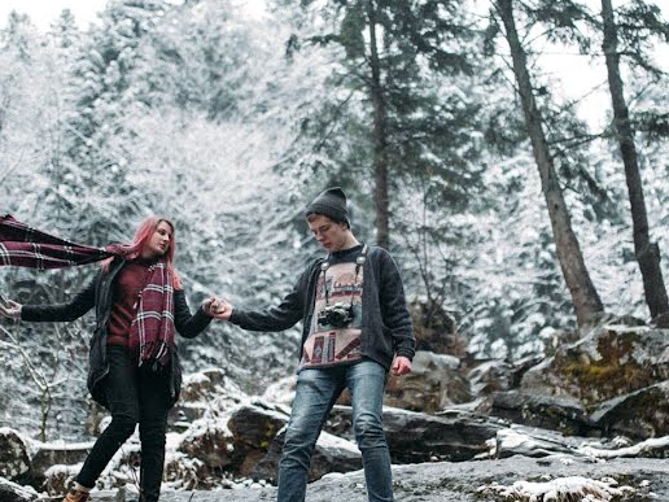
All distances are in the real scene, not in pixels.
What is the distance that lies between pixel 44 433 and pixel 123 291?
15.8 feet

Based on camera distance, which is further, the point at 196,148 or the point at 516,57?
the point at 196,148

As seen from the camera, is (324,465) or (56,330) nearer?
(324,465)

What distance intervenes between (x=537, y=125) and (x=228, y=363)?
10.5m

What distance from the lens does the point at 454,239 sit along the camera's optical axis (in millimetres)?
19044

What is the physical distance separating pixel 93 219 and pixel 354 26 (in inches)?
361

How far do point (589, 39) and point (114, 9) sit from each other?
63.3 ft

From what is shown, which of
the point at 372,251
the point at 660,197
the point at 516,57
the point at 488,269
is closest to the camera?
the point at 372,251

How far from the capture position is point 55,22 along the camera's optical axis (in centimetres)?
3395

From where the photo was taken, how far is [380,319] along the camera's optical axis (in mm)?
4181

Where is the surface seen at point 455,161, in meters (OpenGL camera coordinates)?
(3.19, 2.34, -18.49)

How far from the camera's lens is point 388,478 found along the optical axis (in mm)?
3756

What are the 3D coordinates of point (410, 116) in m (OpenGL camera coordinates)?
(1.98, 3.48, -18.37)

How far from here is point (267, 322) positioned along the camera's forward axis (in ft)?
15.5

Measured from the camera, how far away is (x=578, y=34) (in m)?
14.8

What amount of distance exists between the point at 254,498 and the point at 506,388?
19.8 ft

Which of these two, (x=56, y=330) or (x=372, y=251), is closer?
(x=372, y=251)

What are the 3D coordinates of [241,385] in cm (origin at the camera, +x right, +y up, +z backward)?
(-215, -317, -1668)

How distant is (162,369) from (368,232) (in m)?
20.3

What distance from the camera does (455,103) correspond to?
19922 millimetres

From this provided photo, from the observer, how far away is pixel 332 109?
61.0 feet

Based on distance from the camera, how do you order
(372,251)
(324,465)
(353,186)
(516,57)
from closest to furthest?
1. (372,251)
2. (324,465)
3. (516,57)
4. (353,186)

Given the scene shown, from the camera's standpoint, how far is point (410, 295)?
21.6 meters
